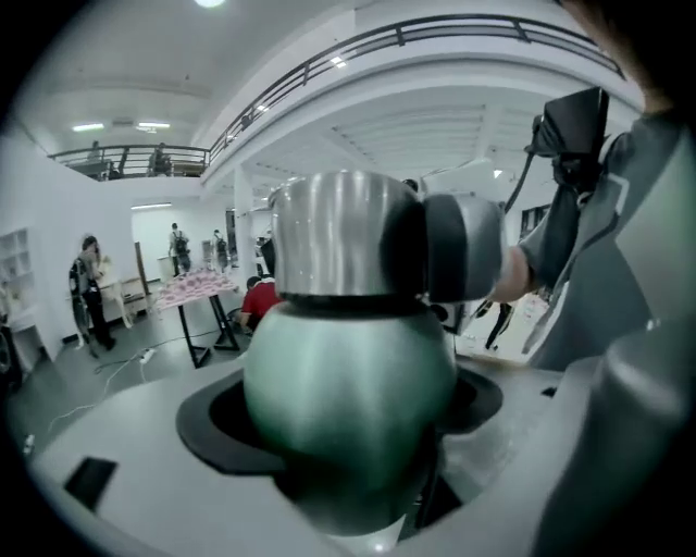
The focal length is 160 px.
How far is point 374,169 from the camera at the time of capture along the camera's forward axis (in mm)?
3232

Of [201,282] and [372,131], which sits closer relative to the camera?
[201,282]

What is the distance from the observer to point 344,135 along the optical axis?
2.08m

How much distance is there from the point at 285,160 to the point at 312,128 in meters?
1.75

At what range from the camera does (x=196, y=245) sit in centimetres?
452.7

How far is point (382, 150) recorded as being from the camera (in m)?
2.54

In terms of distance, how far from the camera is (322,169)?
3.52 metres

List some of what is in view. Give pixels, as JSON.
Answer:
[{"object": "cup", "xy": [348, 370]}]

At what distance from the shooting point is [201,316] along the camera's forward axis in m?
2.20

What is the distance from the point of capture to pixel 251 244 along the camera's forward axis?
2718mm

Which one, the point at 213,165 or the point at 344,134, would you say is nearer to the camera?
the point at 344,134

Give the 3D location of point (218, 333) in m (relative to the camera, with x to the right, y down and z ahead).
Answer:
(-1.703, 0.770, 1.780)

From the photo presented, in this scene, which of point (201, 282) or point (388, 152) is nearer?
point (201, 282)

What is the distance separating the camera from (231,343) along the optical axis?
1.55 m

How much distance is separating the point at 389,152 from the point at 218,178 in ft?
12.10

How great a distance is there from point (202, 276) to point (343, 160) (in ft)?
10.60

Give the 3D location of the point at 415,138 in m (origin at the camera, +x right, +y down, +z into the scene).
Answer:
(1.063, -2.110, 1.989)

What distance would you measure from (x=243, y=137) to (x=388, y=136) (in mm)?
2300
